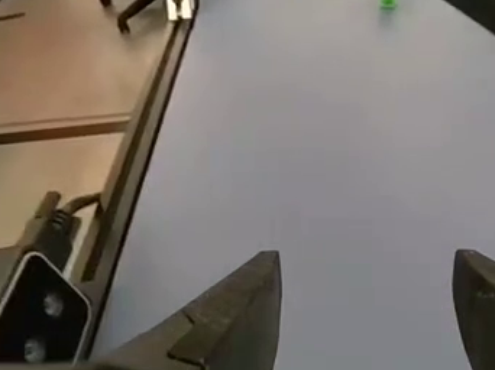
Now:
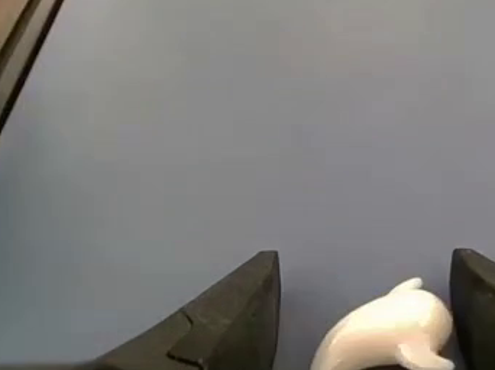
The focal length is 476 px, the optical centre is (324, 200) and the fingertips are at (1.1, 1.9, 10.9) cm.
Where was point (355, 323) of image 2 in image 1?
out of view
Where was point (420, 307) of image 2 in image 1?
out of view
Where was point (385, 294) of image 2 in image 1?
out of view
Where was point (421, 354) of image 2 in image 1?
out of view
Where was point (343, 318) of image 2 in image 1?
out of view
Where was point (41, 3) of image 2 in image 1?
[142, 138]
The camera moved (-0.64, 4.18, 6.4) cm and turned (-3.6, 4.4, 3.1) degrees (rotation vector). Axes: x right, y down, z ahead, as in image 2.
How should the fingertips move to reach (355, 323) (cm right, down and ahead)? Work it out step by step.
Match in image 1: out of view, so can't triangulate
Depth ≈ 9.8 cm
Right of the camera = (x - centre x) × depth / focal length = (355 - 324) × 9.8 / 476 = 0.6 cm
Down from the camera = (y - centre y) × depth / focal length = (323 - 200) × 9.8 / 476 = 2.5 cm
From the fingertips = (right, down, depth) - fingertips = (0.6, 2.5, 9.8) - (1.1, 1.9, 10.9) = (-0.5, 0.6, -1.1) cm
Between the fingers? yes
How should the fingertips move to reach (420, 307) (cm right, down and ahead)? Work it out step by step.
Match in image 1: out of view, so can't triangulate
Depth ≈ 9.8 cm
Right of the camera = (x - centre x) × depth / focal length = (420 - 324) × 9.8 / 476 = 2.0 cm
Down from the camera = (y - centre y) × depth / focal length = (307 - 200) × 9.8 / 476 = 2.2 cm
From the fingertips = (right, down, depth) - fingertips = (2.0, 2.2, 9.8) - (1.1, 1.9, 10.9) = (0.9, 0.3, -1.1) cm
Between the fingers? yes
